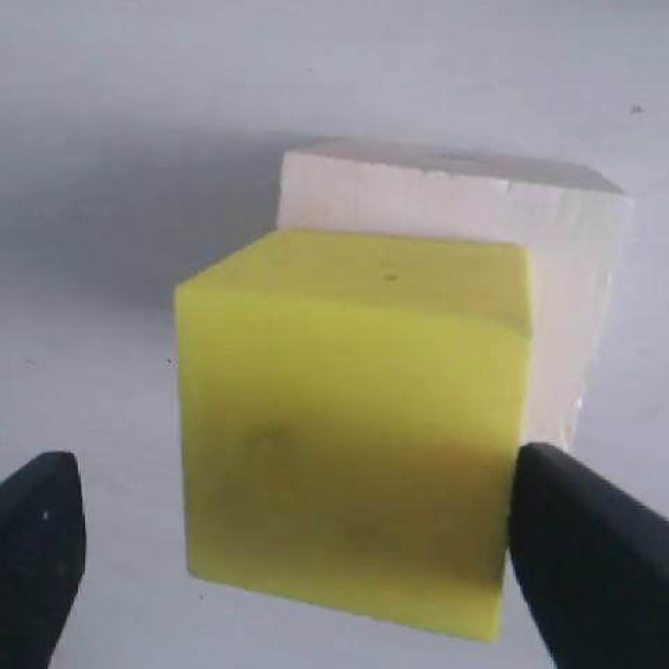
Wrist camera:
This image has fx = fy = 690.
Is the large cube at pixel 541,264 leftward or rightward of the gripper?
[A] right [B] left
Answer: [A] right
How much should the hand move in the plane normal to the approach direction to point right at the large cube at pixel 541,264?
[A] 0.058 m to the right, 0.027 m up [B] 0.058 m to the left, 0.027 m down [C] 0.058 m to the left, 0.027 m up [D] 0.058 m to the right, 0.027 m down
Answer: [A] 0.058 m to the right, 0.027 m up
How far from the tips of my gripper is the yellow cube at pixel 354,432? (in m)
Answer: 0.016 m.
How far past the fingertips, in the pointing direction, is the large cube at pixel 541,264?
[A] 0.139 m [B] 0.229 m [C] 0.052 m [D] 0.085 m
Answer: [C] 0.052 m
